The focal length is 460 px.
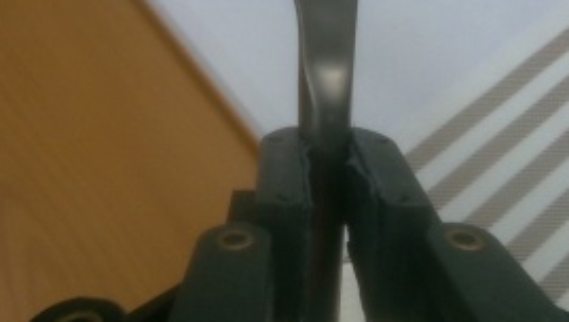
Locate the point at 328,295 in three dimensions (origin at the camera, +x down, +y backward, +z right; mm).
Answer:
(27, -96, 9)

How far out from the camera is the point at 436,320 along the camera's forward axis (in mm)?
66

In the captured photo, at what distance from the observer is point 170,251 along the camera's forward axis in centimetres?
23.2

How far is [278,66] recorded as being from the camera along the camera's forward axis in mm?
274

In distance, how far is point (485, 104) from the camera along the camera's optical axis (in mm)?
267

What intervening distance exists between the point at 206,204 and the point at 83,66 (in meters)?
0.113

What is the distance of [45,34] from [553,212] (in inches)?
12.12

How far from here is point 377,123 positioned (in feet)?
0.861

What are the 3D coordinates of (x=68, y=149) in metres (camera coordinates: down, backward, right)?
(-0.006, -0.249, -0.117)

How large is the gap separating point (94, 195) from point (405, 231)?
0.206 meters

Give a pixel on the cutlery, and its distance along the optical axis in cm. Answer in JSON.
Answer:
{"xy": [326, 7], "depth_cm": 7.9}

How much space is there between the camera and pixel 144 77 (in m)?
0.265

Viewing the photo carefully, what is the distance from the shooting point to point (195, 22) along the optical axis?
0.283 metres

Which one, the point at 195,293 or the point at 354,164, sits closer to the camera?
the point at 195,293

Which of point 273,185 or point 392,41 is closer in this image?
point 273,185

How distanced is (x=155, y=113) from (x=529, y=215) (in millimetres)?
210

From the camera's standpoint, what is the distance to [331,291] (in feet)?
0.316

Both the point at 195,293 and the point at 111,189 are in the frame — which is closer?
the point at 195,293
